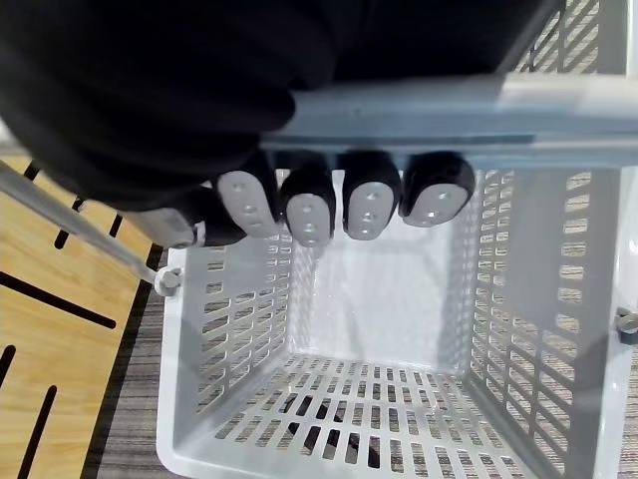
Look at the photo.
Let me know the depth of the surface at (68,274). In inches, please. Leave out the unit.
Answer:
22
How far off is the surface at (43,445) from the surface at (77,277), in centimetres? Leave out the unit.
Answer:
32
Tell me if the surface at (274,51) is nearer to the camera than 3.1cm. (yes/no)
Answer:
No.
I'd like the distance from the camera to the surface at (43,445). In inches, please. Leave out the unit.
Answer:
22
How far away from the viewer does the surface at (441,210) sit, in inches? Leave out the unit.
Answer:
3
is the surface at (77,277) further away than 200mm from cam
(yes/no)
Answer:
Yes.
